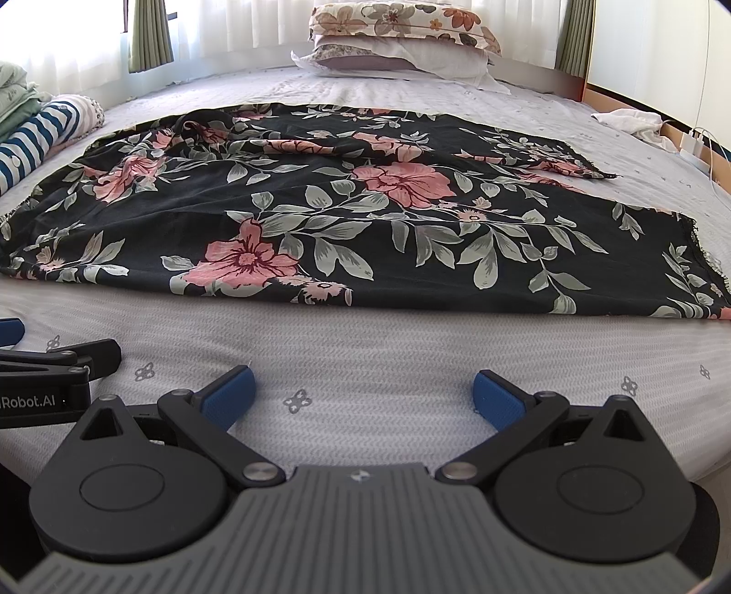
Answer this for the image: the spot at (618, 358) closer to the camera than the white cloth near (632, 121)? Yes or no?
yes
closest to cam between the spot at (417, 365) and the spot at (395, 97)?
spot at (417, 365)
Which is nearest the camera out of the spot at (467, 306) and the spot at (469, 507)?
spot at (469, 507)
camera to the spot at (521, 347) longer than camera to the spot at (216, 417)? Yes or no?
yes
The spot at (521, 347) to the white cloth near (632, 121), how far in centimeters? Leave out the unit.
117.3
